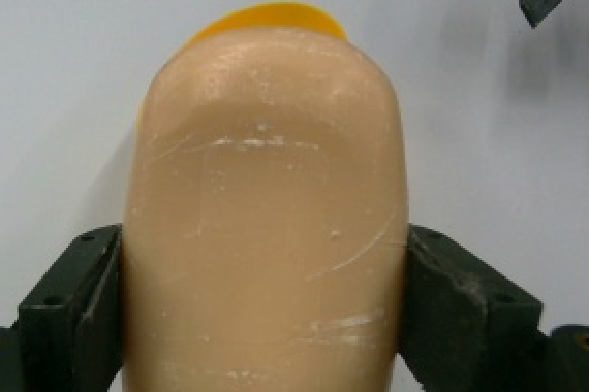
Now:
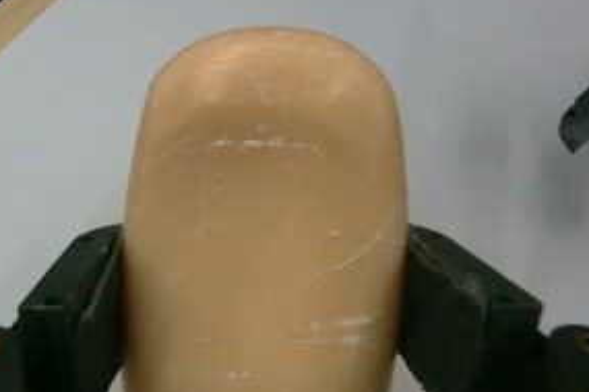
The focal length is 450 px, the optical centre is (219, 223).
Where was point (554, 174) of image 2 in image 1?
[522, 57]
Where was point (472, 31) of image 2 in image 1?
out of view
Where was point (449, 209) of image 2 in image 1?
[419, 83]
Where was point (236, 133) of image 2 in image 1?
moved
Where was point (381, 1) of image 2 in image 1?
out of view
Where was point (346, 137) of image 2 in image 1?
moved
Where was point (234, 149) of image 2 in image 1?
moved
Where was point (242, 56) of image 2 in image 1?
moved
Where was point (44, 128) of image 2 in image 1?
[41, 12]
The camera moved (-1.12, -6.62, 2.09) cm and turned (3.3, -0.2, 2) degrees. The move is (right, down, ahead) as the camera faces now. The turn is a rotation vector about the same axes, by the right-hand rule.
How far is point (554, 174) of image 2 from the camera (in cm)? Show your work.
Match in image 1: (522, 57)
Lens distortion: small
With the camera's turn undone = (522, 57) rotated by (-3.3, 0.2, -2) degrees = (513, 75)
Disparity in y = 75 − 174 = -99 px
Pixels from centre = 75 − 223 = -148 px
Depth = (focal length × move down − pixels from centre × move ahead) / disparity = (450 × (-6.62) − (-148) × 2.09) / (-99) = (-2979 − (-309.32)) / (-99) = -2669.68 / (-99) = 27.0 cm
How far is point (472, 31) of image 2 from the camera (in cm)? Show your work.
Match in image 1: out of view, so can't triangulate
Depth by eye ≈ 35.7 cm
